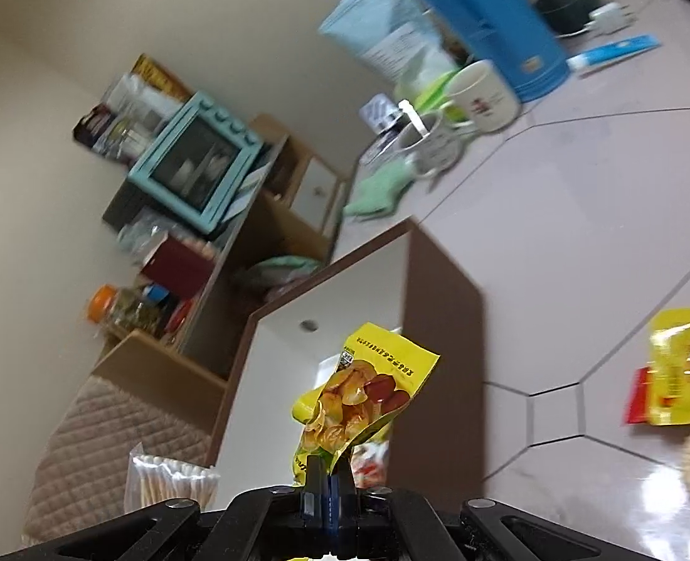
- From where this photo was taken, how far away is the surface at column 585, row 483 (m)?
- Approximately 0.274 meters.
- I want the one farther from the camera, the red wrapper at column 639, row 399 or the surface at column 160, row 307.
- The surface at column 160, row 307.
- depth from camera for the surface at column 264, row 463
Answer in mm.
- Approximately 477 millimeters.
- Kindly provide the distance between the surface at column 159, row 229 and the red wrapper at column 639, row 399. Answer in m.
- Approximately 1.102 meters.
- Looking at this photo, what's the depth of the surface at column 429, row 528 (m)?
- Approximately 0.075 meters.
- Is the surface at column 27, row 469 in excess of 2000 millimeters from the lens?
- No.
